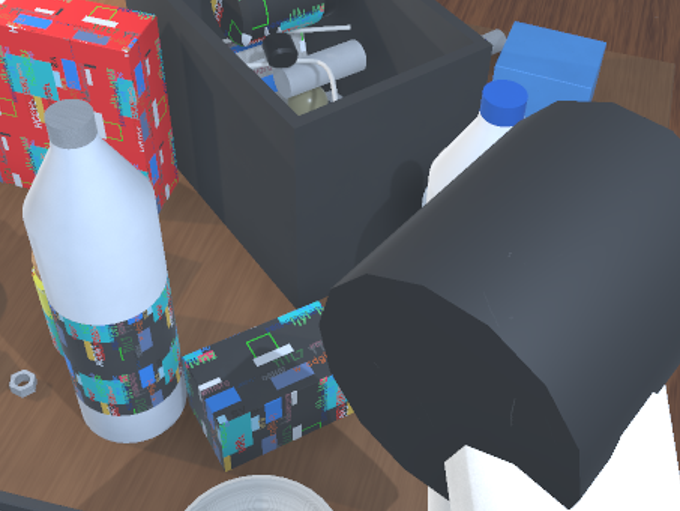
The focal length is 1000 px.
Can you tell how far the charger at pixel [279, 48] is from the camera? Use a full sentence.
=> The charger at pixel [279, 48] is at a depth of 90.9 centimetres.
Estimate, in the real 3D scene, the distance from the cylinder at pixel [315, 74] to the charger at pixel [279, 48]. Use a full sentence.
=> The distance of the cylinder at pixel [315, 74] from the charger at pixel [279, 48] is about 4.9 centimetres.
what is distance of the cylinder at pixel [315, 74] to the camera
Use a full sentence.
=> The cylinder at pixel [315, 74] appears at a camera distance of 94.3 centimetres.
